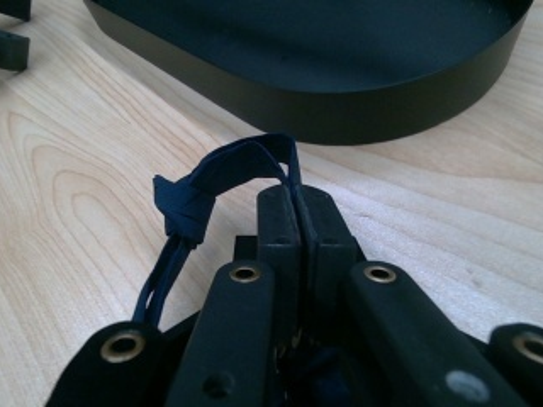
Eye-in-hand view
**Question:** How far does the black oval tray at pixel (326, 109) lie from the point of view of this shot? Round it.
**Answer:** 0.14 meters

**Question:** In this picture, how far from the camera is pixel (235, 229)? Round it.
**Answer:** 0.15 meters

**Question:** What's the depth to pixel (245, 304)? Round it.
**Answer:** 0.06 meters

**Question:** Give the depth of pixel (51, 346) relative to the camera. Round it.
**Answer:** 0.13 meters

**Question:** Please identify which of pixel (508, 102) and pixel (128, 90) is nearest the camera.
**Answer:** pixel (508, 102)

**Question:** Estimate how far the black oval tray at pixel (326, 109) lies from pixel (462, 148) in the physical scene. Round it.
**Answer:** 0.06 meters

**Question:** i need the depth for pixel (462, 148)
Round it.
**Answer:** 0.15 meters

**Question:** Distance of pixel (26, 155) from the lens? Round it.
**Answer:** 0.20 meters

